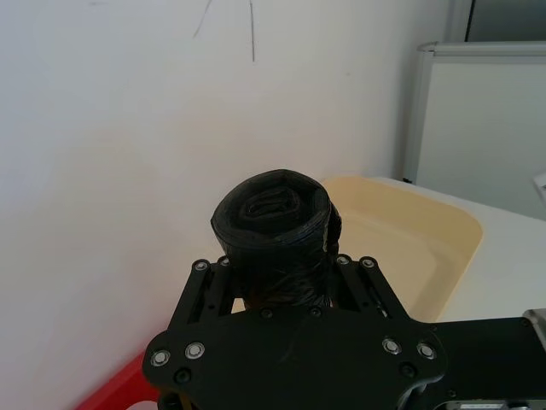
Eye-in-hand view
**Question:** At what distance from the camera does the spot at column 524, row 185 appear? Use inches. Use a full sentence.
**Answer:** The spot at column 524, row 185 sits 25.8 in from the camera.

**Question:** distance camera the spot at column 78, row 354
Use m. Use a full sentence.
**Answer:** The spot at column 78, row 354 appears at a camera distance of 0.322 m.

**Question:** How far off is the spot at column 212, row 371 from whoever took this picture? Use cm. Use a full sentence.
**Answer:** The spot at column 212, row 371 appears at a camera distance of 9.7 cm.

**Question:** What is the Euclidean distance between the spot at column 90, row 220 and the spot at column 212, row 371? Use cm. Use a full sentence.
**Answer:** The distance separating the spot at column 90, row 220 and the spot at column 212, row 371 is roughly 24.7 cm.

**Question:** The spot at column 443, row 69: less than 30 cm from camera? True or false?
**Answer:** false

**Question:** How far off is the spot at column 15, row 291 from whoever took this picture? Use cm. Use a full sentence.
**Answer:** From where the picture was taken, the spot at column 15, row 291 is about 26.2 cm away.

